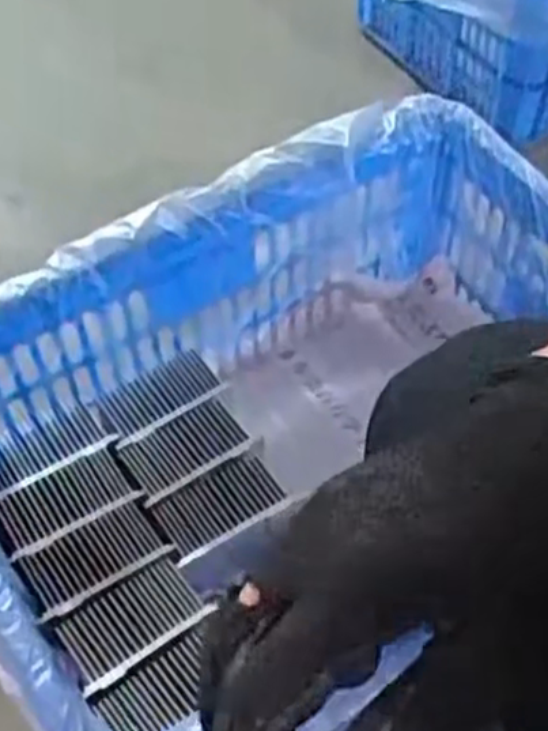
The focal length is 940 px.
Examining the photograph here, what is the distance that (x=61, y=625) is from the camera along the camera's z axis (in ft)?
2.08

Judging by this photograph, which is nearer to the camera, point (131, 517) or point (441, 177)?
point (131, 517)

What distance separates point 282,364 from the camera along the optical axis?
2.777 ft

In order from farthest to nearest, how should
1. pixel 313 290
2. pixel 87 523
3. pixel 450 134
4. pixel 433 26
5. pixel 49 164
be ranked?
pixel 49 164, pixel 433 26, pixel 313 290, pixel 450 134, pixel 87 523

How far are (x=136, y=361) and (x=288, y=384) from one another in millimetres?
143

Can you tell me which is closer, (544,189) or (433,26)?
(544,189)

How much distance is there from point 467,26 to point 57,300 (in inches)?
25.35

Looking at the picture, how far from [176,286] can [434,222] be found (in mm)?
245

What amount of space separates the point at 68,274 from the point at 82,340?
71 mm

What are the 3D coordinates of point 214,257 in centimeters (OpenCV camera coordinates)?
(-4.6, -8.1, 72.9)

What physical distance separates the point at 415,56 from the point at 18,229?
1.764 feet

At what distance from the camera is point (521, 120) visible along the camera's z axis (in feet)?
3.64

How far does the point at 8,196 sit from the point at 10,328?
0.51 meters

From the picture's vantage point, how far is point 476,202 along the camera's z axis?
813mm

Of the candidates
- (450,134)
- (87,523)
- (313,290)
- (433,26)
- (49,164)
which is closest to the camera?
(87,523)

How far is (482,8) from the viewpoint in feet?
3.40

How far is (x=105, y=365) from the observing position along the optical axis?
0.76 meters

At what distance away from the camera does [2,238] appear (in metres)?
1.16

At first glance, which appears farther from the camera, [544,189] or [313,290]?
[313,290]

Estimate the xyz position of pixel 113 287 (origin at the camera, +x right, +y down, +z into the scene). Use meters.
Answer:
(-0.116, -0.055, 0.687)

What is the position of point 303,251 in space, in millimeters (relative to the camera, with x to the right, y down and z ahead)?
(25, -94, 793)

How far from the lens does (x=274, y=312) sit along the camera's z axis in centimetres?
82.6

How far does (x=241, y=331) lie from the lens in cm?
81.9
